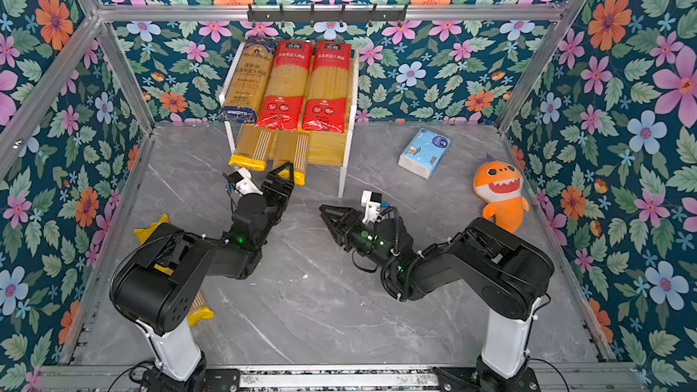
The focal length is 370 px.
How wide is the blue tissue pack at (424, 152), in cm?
10.3
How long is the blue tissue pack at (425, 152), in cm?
14.8
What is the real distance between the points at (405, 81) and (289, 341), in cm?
79.7
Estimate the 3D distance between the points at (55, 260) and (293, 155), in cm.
59.5
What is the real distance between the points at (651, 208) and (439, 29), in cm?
61.7
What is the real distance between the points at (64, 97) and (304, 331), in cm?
77.8
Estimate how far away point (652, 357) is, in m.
0.75
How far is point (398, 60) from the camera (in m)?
1.08
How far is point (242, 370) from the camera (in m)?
0.79
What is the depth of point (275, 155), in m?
0.92
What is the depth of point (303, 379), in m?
0.78
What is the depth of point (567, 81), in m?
0.97
